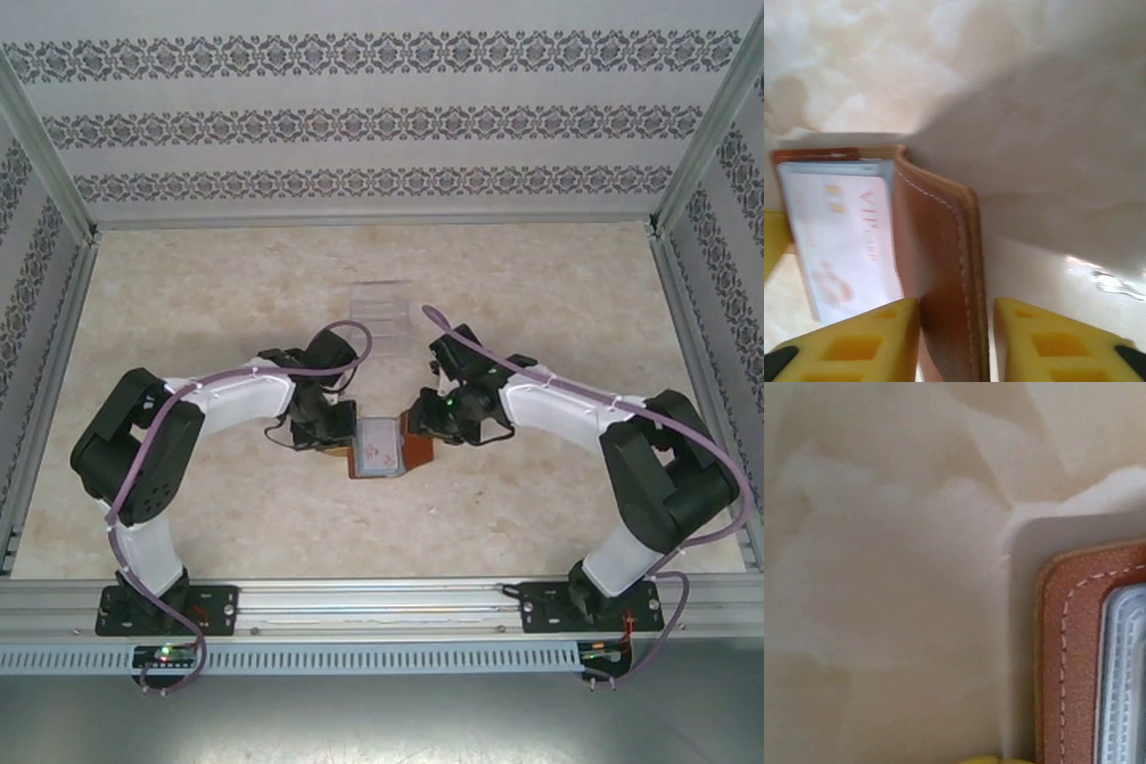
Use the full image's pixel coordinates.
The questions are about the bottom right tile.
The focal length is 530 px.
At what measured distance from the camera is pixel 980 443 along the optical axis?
0.070 m

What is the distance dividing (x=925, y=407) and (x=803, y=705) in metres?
0.046

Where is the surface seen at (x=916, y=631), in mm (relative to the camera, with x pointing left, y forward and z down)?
(6, 78, 9)

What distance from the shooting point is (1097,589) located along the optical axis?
76 millimetres

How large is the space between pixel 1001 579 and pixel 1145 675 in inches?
1.04

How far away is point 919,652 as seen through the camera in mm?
80

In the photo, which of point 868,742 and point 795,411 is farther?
point 868,742

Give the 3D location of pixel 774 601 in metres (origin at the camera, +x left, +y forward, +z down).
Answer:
(0.024, 0.072, 0.004)

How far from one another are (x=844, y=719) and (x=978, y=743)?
0.023 metres

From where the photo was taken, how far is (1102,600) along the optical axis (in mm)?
77

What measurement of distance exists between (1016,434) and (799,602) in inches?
1.46

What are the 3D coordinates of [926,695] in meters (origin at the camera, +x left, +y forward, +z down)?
(0.004, 0.083, 0.019)

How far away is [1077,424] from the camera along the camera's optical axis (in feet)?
0.236

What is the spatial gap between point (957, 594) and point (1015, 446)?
23 millimetres

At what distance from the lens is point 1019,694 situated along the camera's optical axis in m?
0.087

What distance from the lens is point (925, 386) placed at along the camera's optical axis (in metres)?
0.066

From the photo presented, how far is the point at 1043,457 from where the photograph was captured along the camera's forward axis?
2.86 inches

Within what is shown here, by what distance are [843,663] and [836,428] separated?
3.3 cm

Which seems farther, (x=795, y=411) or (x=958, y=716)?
(x=958, y=716)

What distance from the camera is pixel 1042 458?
0.238 feet
